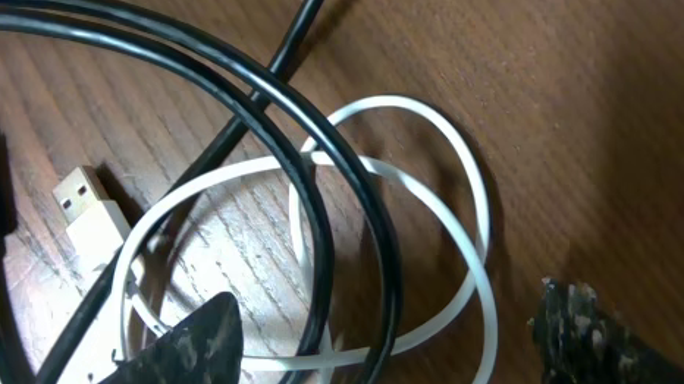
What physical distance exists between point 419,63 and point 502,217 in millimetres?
48

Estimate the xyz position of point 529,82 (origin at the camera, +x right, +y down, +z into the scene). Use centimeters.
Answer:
(5.2, -3.0, 12.7)

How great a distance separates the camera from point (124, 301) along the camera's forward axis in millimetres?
129

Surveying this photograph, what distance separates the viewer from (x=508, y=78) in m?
0.128

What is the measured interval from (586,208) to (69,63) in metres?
0.151

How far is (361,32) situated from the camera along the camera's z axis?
0.132m

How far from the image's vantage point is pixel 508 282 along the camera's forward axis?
0.125 m

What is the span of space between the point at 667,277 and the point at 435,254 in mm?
62

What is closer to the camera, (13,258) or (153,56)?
(153,56)

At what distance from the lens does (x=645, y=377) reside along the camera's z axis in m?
0.062

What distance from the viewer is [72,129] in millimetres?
139

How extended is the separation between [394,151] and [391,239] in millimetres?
28

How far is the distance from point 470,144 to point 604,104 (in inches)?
1.52

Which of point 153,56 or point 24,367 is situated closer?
point 153,56

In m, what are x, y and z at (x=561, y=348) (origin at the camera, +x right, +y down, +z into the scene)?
(0.037, 0.026, 0.079)

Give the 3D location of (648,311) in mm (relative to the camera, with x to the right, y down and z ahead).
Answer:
(81, 32, 121)

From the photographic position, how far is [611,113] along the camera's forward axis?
0.124 m

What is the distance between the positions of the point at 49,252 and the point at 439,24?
12.6cm

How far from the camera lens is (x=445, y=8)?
13.0cm

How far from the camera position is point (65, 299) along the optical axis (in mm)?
137
